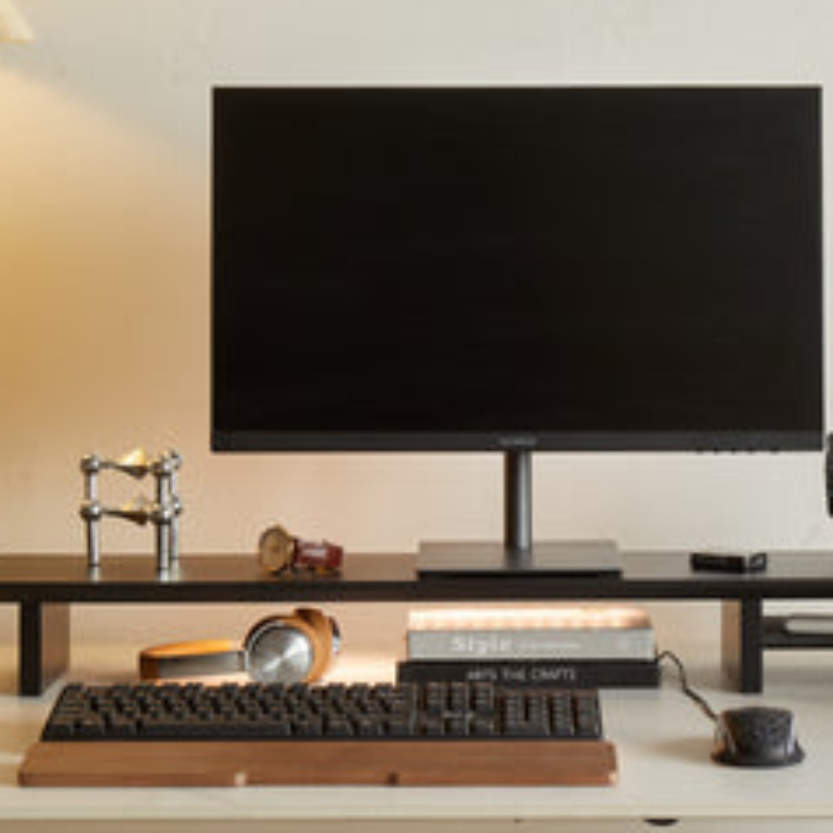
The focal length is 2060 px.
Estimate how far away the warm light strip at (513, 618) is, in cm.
221.9
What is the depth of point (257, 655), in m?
2.16
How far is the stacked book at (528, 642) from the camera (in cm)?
217.0
